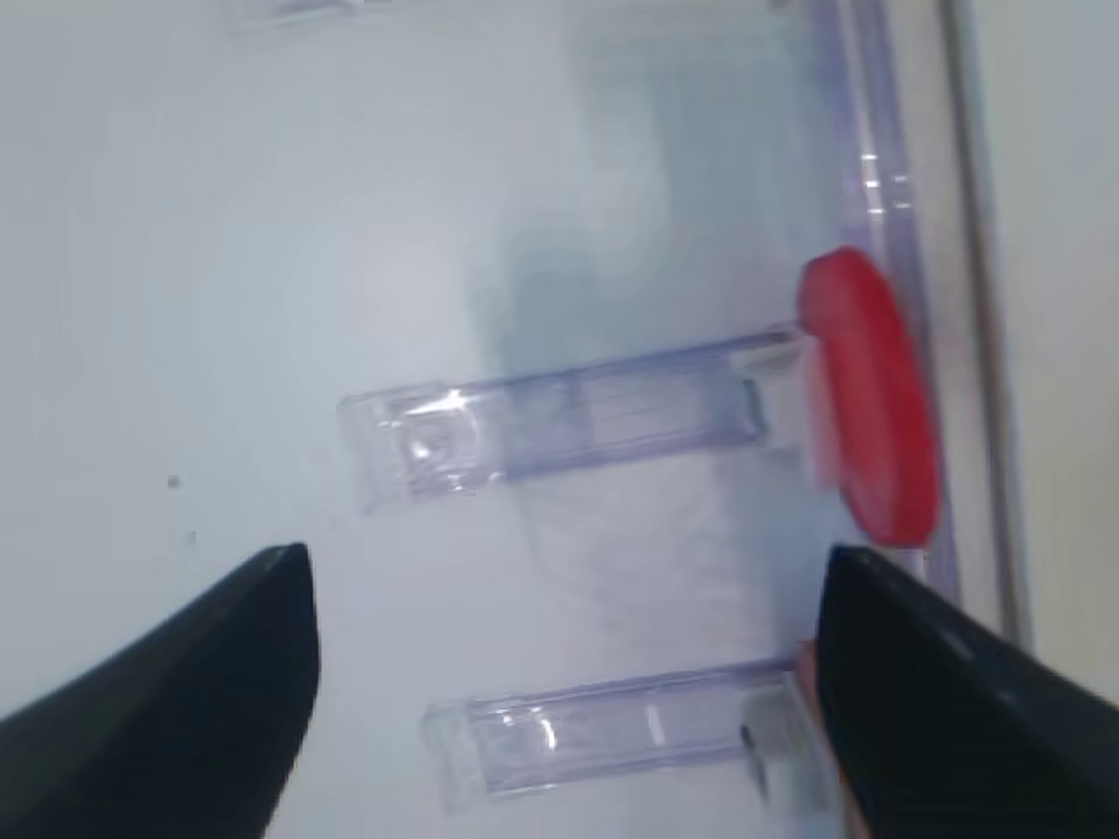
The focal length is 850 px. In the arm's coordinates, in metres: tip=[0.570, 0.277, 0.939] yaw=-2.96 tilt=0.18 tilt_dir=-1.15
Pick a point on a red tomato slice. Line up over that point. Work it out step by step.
Red tomato slice: at (869, 422)
Going straight down, the gripper lands at: (581, 370)
Offset right in the image ≈ 0.071 m
Offset up in the image ≈ 0.000 m
Image right, in the arm's axes = (cos(yaw), sin(yaw)) = (cos(-2.96), sin(-2.96)) = (-0.984, -0.181)
Image up, in the arm's axes = (-sin(yaw), cos(yaw)) = (0.181, -0.984)
Move = offset right · image right + offset up · image up = 0.071 · (-0.984, -0.181) + 0.000 · (0.181, -0.984) = (-0.070, -0.013) m
Target = tip + move = (0.570, 0.277) + (-0.070, -0.013) = (0.500, 0.264) m
Length of the move = √((-0.070)² + (-0.013)²) = 0.071 m
Lined up before the move (within 0.02 m)? 0.071 ≥ 0.02, so no
